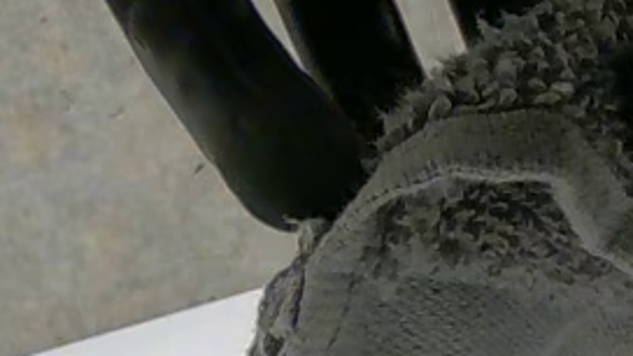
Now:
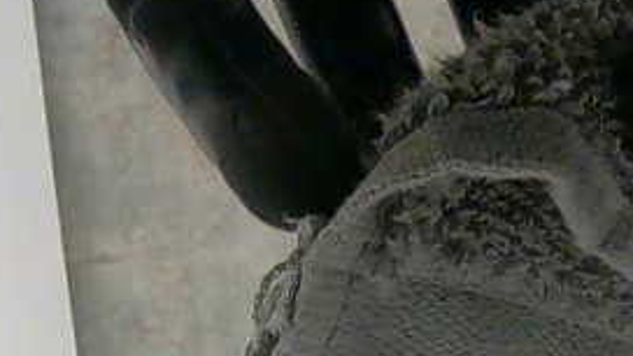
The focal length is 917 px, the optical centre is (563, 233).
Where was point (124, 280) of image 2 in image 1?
out of view
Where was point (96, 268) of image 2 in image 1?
out of view
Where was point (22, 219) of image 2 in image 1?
out of view
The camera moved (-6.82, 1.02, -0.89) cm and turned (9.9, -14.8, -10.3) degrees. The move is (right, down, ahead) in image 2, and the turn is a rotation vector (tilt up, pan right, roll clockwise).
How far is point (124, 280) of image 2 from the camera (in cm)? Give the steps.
Same point in image 1: out of view, so can't triangulate
Depth ≈ 69.0 cm
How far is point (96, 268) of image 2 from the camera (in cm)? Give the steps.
Same point in image 1: out of view, so can't triangulate
Depth ≈ 68.7 cm
